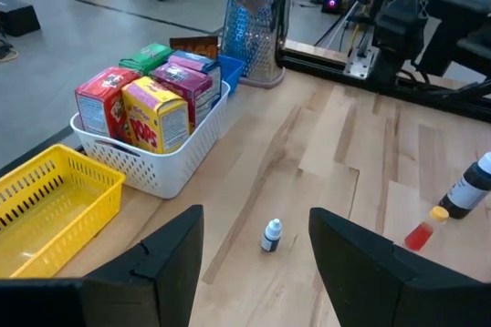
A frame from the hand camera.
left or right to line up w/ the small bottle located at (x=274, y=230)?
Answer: right
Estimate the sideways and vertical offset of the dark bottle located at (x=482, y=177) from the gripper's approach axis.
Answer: 11.5 inches to the right, 3.0 inches down
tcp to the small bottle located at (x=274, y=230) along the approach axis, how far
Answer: 7.1 inches
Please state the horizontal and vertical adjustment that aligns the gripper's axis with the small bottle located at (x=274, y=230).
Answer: 1.4 inches to the right, 4.7 inches down
